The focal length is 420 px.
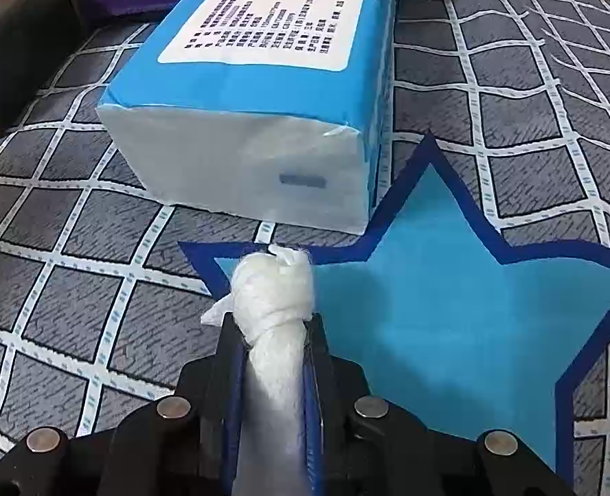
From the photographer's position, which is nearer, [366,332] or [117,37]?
[366,332]

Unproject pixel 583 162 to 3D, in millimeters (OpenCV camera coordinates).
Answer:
(117, -33, 146)

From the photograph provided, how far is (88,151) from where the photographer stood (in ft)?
0.61

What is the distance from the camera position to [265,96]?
0.11 meters

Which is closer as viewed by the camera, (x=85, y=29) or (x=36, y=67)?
(x=36, y=67)

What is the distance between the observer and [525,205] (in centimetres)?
14.8

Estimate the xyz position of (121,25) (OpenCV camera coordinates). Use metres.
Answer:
(-0.133, -0.162, 0.257)

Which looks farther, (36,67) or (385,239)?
(36,67)

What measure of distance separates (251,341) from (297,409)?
2.3 cm

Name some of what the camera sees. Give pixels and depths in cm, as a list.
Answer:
- twisted white tissue wad (275, 349): 10.1 cm

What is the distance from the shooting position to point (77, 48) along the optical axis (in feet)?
0.82

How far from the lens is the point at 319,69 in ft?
0.38

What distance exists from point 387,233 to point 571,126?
104mm

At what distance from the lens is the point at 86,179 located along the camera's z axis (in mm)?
176

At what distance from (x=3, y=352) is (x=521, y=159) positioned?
22.6cm

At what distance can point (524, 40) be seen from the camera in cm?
19.6

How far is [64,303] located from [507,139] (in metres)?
0.20

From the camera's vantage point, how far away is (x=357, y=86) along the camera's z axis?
0.374 feet
